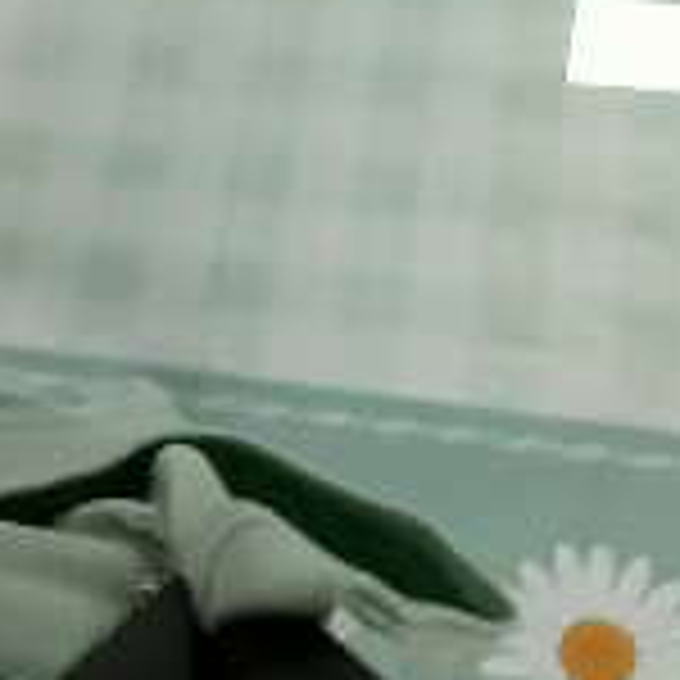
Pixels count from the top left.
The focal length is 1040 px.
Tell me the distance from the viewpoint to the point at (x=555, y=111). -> Maybe 69.8cm.
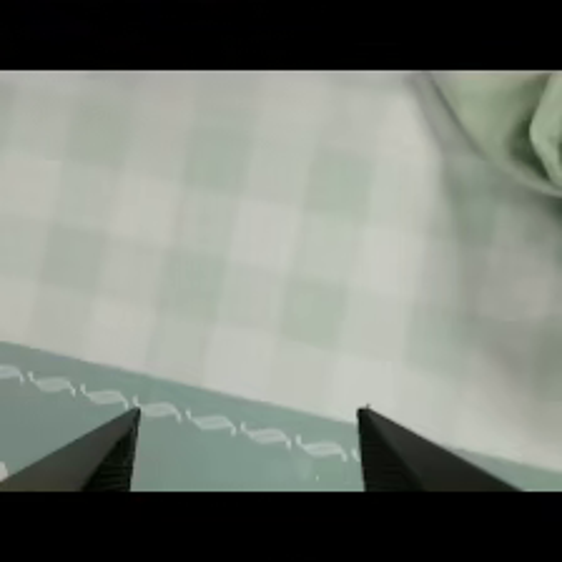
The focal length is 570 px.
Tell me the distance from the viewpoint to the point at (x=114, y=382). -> Maybe 38.1cm.
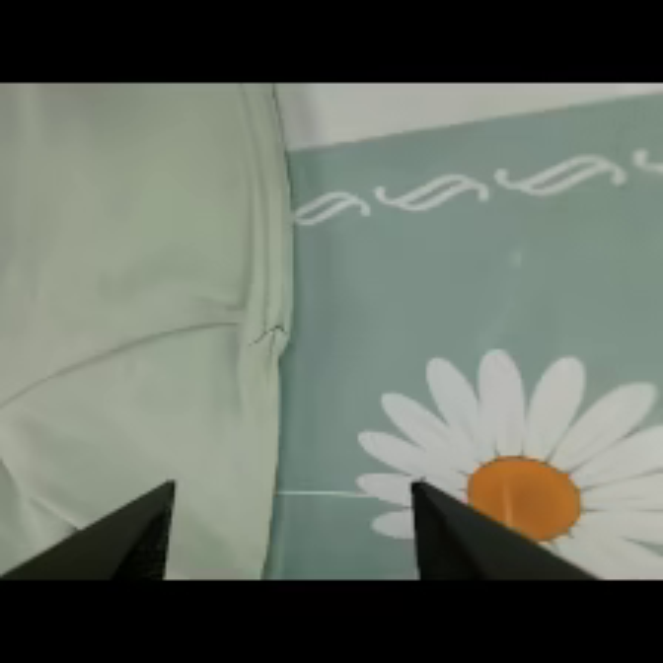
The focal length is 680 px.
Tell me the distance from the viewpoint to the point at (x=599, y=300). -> Maybe 22.6cm.
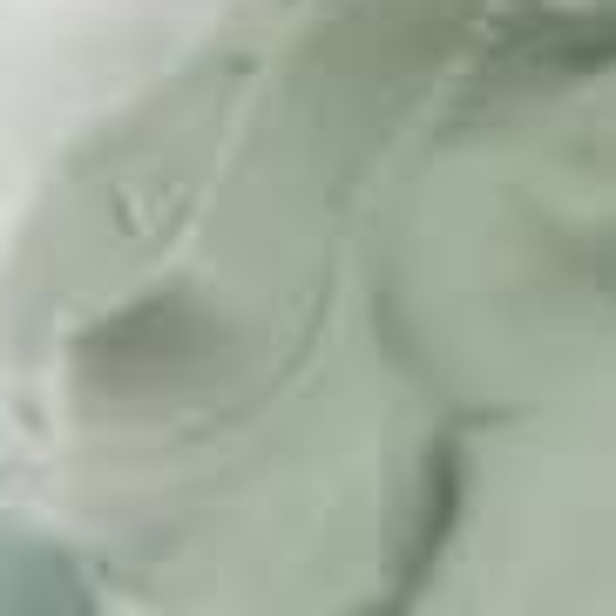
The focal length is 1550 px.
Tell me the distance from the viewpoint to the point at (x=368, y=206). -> Maybe 29.0cm.
